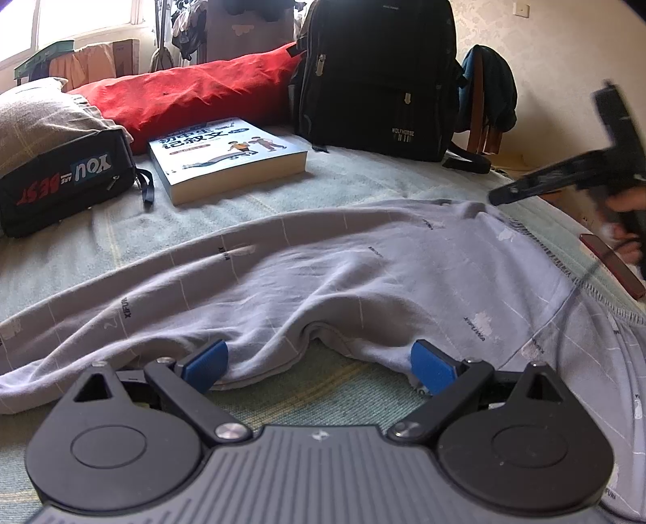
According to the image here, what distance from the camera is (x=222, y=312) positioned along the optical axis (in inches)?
7.22

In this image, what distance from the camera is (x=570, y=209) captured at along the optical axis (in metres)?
1.100

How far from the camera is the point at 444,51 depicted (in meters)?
0.443

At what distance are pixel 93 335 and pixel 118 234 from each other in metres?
0.146

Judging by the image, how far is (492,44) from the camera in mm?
1101

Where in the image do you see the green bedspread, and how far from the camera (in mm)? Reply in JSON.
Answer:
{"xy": [282, 201], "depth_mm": 317}

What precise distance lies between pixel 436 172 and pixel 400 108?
0.468 feet

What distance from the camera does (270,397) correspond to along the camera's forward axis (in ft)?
0.449

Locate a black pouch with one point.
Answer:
[60, 181]

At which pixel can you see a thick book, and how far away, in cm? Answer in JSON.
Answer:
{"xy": [226, 157], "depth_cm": 36.2}

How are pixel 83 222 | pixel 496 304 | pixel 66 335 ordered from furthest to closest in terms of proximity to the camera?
pixel 83 222 → pixel 496 304 → pixel 66 335

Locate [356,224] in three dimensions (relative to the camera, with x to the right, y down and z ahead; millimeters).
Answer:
(31, -35, 274)

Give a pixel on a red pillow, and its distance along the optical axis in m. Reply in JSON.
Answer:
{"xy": [194, 92], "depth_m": 0.510}

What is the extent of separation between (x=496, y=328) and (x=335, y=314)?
4.66 inches

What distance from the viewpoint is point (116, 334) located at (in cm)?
14.9

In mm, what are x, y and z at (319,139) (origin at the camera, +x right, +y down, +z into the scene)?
(-6, -230, 532)

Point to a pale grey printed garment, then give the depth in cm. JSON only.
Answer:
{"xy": [363, 274], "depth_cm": 21.5}

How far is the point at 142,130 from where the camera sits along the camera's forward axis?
441 mm

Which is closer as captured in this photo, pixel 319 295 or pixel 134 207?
pixel 319 295

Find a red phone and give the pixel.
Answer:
[614,265]

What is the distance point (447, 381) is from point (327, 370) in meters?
0.073

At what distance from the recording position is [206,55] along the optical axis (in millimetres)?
1212

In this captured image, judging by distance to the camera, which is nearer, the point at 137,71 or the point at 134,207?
the point at 134,207
